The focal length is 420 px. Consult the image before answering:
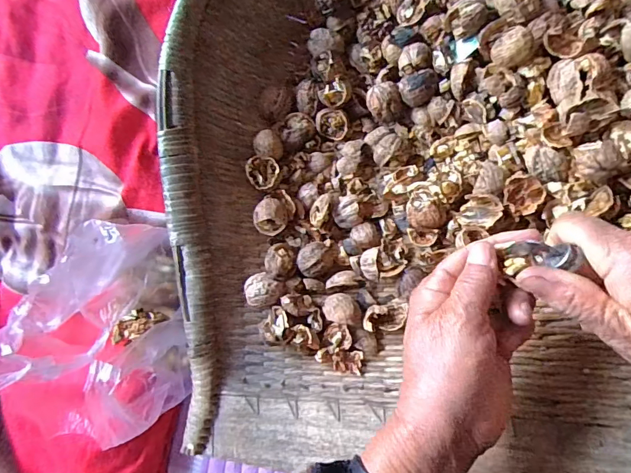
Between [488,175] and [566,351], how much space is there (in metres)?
0.14

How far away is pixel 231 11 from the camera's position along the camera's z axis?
0.41 m

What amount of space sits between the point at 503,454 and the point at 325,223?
8.82 inches

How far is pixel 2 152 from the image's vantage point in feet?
1.63

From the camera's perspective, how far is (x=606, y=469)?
260mm

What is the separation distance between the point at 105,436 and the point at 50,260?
0.26 metres

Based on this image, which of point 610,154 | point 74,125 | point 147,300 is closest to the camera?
point 610,154

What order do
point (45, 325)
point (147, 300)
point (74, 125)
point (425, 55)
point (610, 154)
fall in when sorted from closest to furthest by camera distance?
1. point (610, 154)
2. point (45, 325)
3. point (425, 55)
4. point (147, 300)
5. point (74, 125)

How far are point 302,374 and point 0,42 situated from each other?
0.53 metres

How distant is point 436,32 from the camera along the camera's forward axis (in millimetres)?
383

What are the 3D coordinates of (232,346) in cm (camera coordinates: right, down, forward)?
(-7.5, 9.9, 37.7)

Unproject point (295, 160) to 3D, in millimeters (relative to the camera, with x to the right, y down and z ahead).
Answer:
(-20, -76, 418)

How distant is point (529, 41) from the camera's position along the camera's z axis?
0.32 m

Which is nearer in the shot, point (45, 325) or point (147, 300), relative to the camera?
point (45, 325)

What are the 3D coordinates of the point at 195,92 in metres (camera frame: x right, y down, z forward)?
(-0.111, -0.134, 0.387)

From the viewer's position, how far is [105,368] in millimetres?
299

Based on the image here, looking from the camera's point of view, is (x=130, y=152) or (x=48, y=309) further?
(x=130, y=152)

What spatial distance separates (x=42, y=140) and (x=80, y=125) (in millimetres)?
59

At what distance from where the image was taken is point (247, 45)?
0.43 m

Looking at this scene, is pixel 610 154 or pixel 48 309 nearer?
pixel 610 154

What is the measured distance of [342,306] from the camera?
351 millimetres

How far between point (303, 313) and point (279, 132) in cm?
18.9

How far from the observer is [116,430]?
0.32 metres
